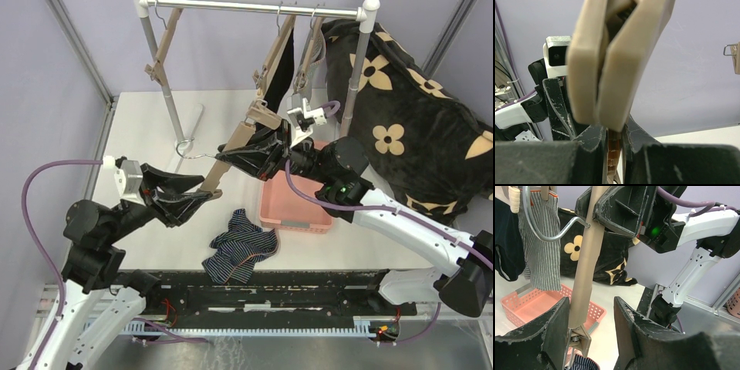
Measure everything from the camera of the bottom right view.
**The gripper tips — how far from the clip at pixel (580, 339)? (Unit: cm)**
4.8 cm

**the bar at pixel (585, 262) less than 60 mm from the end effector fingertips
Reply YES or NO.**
YES

